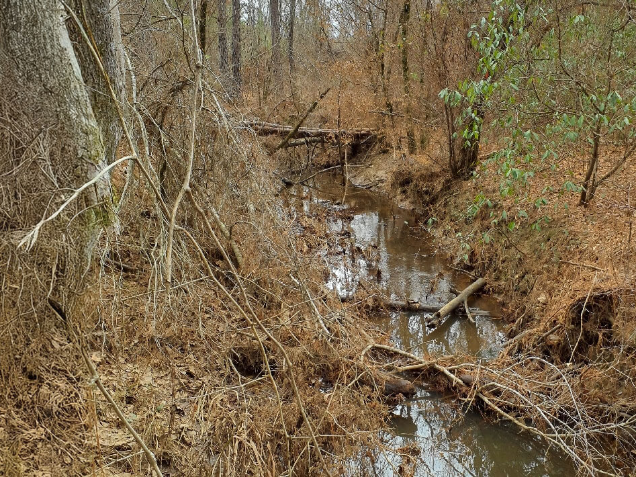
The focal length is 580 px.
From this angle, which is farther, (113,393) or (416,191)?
(416,191)

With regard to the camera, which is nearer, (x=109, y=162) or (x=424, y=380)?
(x=109, y=162)

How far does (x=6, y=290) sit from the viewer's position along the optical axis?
3.18 meters

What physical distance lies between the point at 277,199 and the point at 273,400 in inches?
115

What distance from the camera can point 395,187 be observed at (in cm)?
1277

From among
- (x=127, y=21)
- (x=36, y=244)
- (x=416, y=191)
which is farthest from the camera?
(x=416, y=191)

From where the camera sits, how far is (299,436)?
4058mm

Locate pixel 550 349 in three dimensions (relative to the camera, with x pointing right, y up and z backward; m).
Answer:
(2.39, -1.15, -6.19)

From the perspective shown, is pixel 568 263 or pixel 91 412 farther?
pixel 568 263

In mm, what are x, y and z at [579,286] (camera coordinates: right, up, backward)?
(2794, -517, -6461)

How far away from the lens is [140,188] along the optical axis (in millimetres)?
4971

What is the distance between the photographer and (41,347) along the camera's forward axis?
11.7 ft

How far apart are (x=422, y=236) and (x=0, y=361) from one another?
8020mm

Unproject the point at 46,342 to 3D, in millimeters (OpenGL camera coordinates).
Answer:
(-1745, -671, -3558)

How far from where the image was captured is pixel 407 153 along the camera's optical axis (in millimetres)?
12884

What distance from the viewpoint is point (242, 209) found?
253 inches

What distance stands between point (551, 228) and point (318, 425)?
499 cm

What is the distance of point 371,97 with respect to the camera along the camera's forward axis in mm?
13717

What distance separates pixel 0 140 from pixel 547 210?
719cm

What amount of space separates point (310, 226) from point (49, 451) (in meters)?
5.94

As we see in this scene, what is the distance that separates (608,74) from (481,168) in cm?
327

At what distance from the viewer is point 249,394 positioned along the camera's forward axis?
4602mm

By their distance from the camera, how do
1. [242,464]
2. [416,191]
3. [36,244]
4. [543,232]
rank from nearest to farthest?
[36,244] → [242,464] → [543,232] → [416,191]
